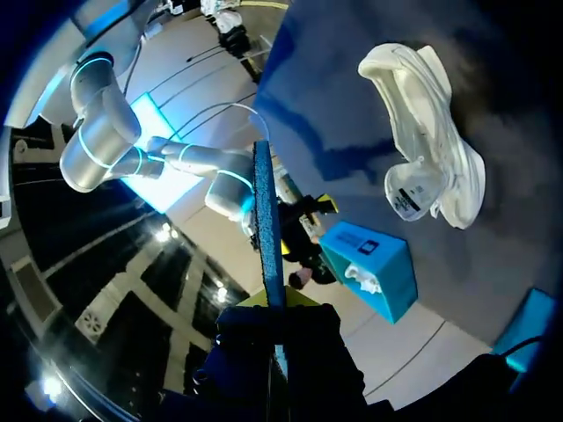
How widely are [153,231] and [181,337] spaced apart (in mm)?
3082

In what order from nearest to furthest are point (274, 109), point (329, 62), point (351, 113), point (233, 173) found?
point (329, 62)
point (351, 113)
point (233, 173)
point (274, 109)

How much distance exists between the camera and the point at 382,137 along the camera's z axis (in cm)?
31.1

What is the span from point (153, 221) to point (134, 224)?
0.726 m

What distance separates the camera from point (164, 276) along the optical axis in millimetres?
4085

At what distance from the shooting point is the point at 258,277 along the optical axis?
2.845 meters

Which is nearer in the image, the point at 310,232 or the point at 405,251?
the point at 405,251

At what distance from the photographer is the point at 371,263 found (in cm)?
46.0

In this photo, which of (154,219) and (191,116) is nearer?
(191,116)

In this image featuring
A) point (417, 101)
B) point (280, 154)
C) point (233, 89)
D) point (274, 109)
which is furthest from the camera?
point (233, 89)

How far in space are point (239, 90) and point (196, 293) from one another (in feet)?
17.188

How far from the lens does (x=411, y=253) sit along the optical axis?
1.445 ft

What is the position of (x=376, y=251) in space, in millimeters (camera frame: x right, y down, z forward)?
(284, 104, 486)

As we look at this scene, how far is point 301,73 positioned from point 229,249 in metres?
2.430

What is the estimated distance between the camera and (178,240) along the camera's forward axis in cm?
510.0

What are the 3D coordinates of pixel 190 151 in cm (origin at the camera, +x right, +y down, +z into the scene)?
(-26.6, -18.9, 48.4)

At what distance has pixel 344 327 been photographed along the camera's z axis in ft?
5.998

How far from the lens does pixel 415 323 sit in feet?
4.203

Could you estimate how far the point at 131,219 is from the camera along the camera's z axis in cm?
395.2

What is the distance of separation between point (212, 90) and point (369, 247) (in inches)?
86.10

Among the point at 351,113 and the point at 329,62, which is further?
the point at 351,113

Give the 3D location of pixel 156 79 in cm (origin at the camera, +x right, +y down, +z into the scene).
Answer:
(-147.4, -161.9, 138.7)

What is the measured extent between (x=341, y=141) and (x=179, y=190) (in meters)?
1.674
